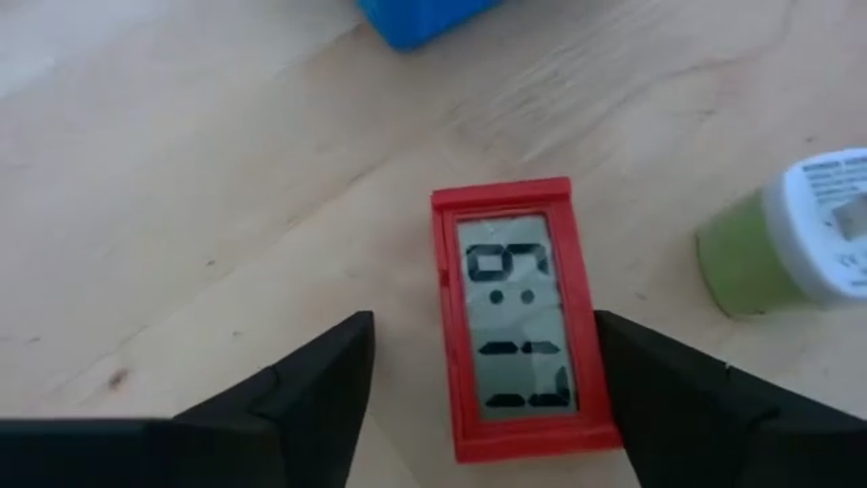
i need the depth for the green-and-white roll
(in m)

0.084 metres.

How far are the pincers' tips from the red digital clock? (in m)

0.021 metres.

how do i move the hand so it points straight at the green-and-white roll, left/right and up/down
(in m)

0.059 metres to the right / 0.029 metres up.

